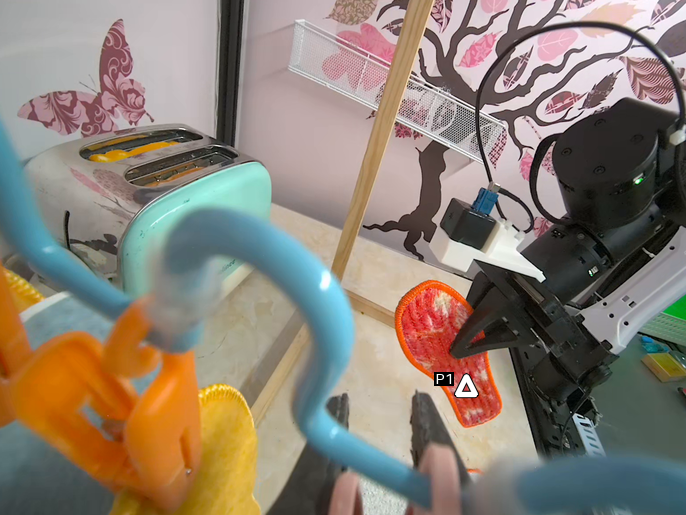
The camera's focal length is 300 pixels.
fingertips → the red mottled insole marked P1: 0.244 m.
